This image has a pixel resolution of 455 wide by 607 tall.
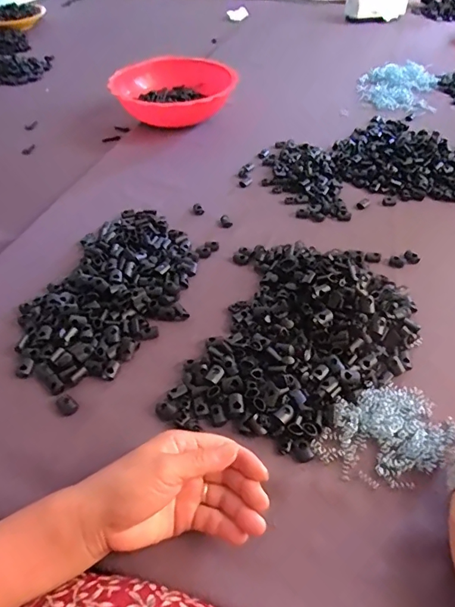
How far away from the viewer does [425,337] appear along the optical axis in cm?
49.0

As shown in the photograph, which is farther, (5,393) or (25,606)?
(5,393)

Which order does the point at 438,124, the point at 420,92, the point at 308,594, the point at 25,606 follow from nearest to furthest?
the point at 25,606 → the point at 308,594 → the point at 438,124 → the point at 420,92

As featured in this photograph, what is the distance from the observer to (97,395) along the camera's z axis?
436 mm

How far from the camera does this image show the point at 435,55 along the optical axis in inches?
49.35

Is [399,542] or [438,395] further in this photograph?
[438,395]

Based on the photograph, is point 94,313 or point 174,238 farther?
point 174,238

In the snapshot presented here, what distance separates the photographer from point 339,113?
2.999 ft

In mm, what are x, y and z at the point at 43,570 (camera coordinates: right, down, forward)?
(-127, 184, 297)

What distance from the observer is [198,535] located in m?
0.352

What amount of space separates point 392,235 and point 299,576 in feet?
1.495

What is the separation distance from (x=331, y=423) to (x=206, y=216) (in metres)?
0.375

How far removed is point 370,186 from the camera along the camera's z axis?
0.707 meters

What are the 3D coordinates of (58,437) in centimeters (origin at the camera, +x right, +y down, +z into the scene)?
(-16.2, 12.9, 41.3)

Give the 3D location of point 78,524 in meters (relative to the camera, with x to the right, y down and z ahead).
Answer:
(-0.105, 0.155, 0.302)

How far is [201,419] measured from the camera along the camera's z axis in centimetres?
42.1

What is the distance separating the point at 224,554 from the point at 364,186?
1.904 ft

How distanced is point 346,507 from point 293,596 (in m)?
0.078

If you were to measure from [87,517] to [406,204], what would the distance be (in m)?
0.618

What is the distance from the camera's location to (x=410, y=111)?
92.0 centimetres

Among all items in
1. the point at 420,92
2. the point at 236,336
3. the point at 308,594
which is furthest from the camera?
the point at 420,92

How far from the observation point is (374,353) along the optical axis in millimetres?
459

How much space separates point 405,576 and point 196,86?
3.268 feet
